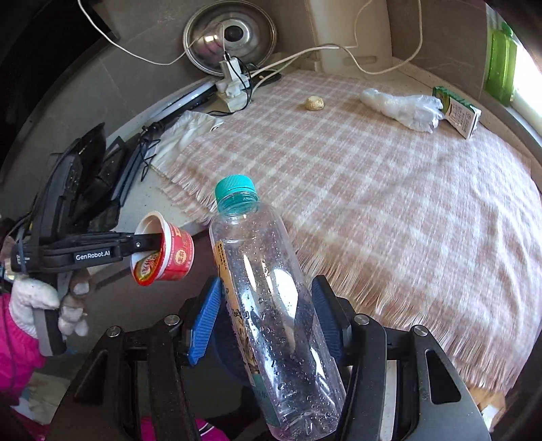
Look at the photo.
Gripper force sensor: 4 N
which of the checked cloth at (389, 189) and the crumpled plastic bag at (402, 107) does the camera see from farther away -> The crumpled plastic bag
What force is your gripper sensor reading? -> 4 N
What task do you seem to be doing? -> Moving a plastic bottle.
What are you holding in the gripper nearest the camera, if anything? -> I'm holding a clear plastic bottle with a turquoise cap.
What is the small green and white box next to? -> It is next to the crumpled white plastic bag on the table.
